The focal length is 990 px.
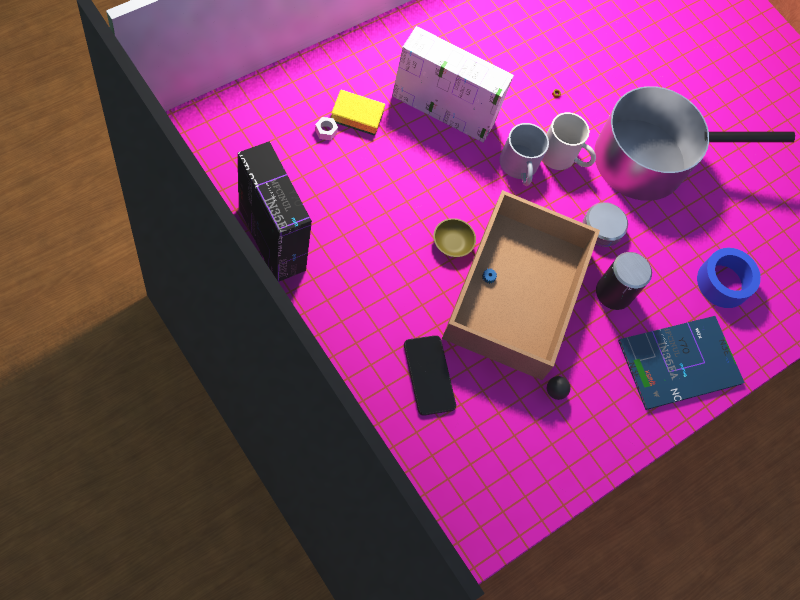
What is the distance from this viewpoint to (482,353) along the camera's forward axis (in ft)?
5.979

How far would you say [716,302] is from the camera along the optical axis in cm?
193.1

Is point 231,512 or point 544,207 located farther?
point 231,512

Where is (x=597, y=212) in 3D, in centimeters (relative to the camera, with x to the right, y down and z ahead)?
(38.7, -17.1, 194.6)

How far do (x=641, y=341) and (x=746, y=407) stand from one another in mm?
1038

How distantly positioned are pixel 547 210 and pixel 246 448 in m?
1.011

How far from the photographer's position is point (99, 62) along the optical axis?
1665mm

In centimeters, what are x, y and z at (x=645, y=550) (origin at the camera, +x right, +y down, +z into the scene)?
(63.2, 64.4, 255.7)

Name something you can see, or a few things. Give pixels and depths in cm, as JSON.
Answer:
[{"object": "book", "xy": [680, 362], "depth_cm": 187.0}, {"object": "mug", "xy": [570, 134], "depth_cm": 201.5}]

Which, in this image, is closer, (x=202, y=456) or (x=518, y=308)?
(x=518, y=308)

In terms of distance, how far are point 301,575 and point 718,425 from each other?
1.199 metres

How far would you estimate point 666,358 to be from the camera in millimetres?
1869

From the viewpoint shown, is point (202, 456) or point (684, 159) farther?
point (202, 456)

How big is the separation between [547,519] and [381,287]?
0.515 m

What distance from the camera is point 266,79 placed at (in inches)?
78.97

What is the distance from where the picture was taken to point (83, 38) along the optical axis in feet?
9.644

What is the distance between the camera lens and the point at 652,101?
6.649ft

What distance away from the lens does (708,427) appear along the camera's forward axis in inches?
106.96
